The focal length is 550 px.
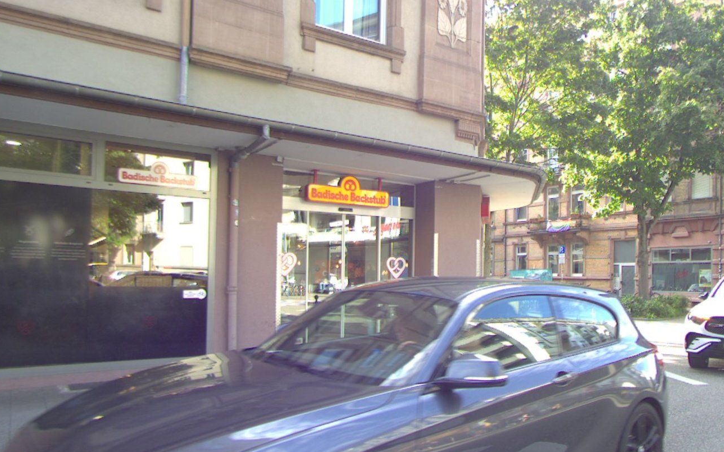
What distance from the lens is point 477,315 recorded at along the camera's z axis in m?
2.85

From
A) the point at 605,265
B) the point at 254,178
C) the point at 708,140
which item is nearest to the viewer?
the point at 254,178

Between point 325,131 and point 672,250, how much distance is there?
30.6 m

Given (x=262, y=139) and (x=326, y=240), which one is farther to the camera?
(x=326, y=240)

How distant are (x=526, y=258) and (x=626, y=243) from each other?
733 centimetres

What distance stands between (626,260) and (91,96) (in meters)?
30.8

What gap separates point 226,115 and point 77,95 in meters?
1.54

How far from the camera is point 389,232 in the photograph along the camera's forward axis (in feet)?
52.6

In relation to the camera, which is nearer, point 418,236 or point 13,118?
point 13,118

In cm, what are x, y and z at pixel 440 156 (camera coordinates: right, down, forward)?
(122, -102, 855)

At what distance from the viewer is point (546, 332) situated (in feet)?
12.7

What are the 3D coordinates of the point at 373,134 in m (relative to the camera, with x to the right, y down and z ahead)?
(0.17, -1.20, 7.69)

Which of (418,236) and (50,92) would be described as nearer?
(50,92)

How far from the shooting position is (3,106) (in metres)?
6.24

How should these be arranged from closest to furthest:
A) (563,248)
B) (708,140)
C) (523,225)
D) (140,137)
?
1. (140,137)
2. (708,140)
3. (563,248)
4. (523,225)

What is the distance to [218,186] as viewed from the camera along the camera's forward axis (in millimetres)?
7774

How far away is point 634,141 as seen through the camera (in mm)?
23316

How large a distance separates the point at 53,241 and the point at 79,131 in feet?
4.31

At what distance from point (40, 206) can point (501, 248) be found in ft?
116

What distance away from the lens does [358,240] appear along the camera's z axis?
15754 mm

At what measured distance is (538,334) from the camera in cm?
394

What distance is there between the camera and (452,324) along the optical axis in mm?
4063

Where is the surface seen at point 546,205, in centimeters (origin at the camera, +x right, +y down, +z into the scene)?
(1233, -128, 3659)
